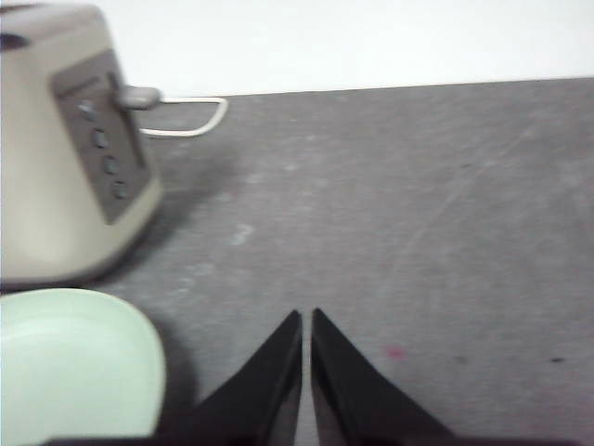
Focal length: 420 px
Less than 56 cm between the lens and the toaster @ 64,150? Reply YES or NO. YES
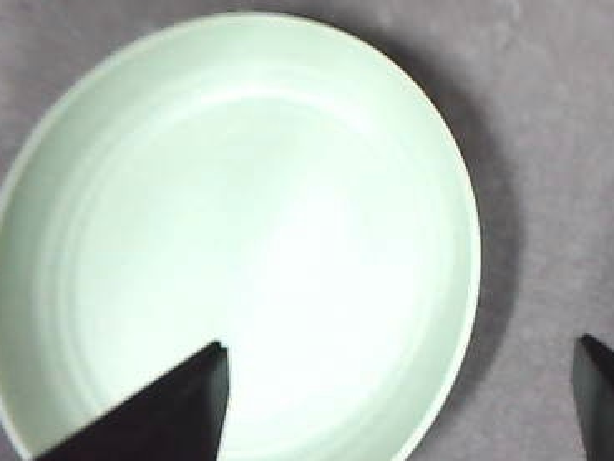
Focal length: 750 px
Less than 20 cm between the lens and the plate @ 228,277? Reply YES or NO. NO
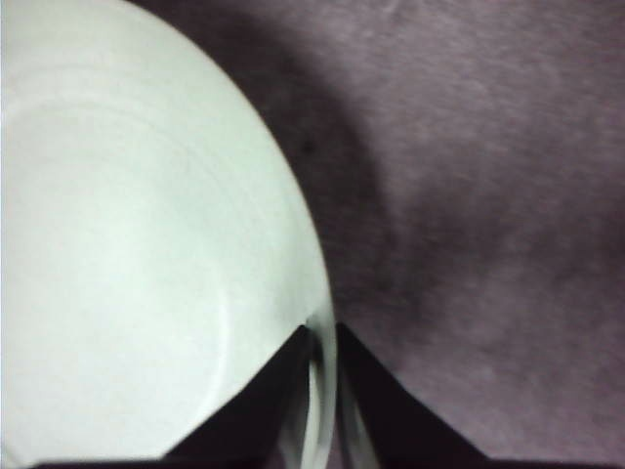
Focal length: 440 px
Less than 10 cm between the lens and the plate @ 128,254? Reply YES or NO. NO
